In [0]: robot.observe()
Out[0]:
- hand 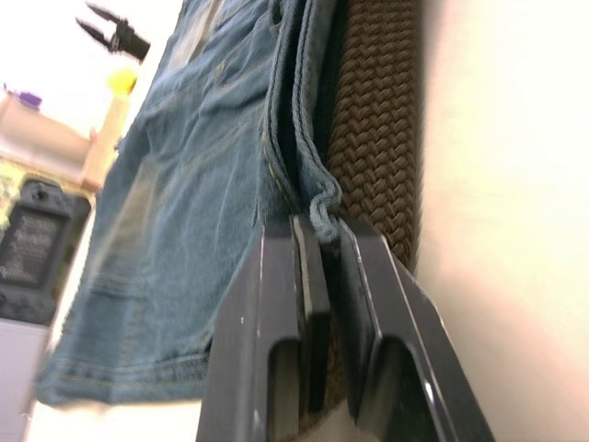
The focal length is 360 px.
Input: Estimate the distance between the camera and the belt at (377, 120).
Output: 4.8 in.
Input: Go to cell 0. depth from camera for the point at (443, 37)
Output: 5.6 in.
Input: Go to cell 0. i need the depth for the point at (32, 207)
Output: 21.1 in.
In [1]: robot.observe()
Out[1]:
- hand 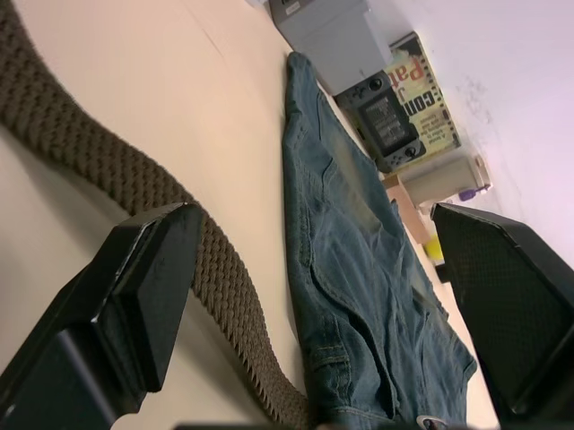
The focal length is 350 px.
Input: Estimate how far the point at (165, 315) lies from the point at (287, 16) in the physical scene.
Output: 19.7 in.
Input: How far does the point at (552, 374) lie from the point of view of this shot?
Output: 2.4 in.
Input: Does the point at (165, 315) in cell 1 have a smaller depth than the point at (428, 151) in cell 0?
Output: Yes.
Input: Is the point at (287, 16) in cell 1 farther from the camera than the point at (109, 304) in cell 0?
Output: Yes.
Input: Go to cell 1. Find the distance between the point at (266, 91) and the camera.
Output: 14.0 in.
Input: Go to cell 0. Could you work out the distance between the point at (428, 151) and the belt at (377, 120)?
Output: 0.8 in.
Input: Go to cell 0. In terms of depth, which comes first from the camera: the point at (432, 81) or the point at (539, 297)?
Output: The point at (539, 297).
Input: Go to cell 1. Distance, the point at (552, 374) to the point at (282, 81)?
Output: 15.9 in.
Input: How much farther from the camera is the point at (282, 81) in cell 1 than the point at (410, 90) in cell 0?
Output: 11.3 in.
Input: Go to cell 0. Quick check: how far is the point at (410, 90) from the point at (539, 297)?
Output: 3.1 in.
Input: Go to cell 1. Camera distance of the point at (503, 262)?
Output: 2.8 in.
